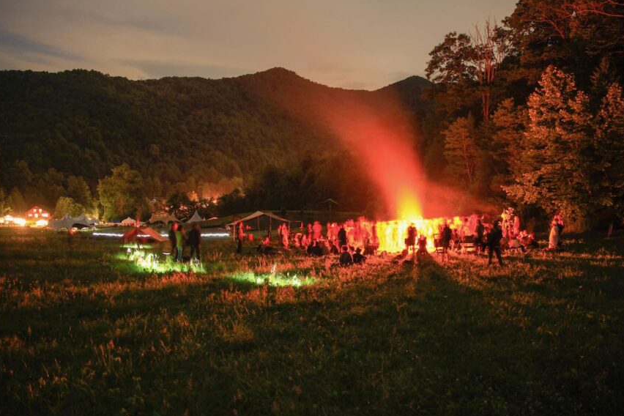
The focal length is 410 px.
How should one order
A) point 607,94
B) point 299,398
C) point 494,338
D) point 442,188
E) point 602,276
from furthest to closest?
point 442,188 → point 607,94 → point 602,276 → point 494,338 → point 299,398

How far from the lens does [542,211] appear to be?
35544 millimetres

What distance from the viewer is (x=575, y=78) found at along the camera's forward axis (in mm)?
29579

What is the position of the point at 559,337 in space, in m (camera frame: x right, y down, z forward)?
(4.48, 2.35, 7.49)

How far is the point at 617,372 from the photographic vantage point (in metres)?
6.08

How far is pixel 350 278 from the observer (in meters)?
13.6

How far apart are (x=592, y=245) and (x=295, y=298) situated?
792 inches

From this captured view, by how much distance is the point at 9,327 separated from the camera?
8.08m

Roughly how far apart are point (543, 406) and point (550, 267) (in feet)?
37.4

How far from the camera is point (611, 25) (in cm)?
2441

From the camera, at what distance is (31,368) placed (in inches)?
241

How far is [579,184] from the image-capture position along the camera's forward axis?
23.8 metres

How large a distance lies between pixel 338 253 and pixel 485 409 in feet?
57.5

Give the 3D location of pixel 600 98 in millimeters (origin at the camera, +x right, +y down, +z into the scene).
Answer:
(17008, -6456, 24723)

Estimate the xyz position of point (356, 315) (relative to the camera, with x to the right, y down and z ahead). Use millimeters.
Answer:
(981, 2397, 9061)

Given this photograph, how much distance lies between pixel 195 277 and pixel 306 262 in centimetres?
558

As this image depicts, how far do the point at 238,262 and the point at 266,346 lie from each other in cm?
1245

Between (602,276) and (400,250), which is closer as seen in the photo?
(602,276)

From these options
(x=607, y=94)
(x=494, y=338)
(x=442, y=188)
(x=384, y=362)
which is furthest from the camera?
(x=442, y=188)

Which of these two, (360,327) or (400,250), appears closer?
(360,327)

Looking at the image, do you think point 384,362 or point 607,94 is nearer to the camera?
point 384,362

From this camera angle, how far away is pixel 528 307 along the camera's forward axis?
31.4ft

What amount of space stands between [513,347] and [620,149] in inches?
810
